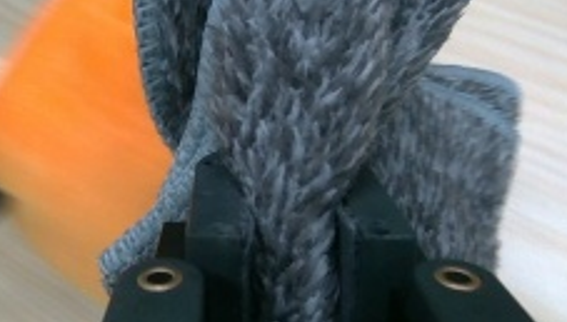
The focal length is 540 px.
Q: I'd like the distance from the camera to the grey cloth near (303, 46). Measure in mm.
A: Maybe 77 millimeters.
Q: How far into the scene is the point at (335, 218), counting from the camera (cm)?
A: That's 8.2 centimeters.
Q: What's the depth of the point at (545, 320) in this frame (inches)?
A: It's roughly 8.5 inches from the lens.
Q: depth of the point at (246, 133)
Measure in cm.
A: Somewhere near 8.0 centimeters.
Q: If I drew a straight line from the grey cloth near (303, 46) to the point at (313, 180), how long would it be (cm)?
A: Roughly 1.9 centimeters.
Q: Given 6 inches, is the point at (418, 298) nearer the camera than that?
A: Yep.
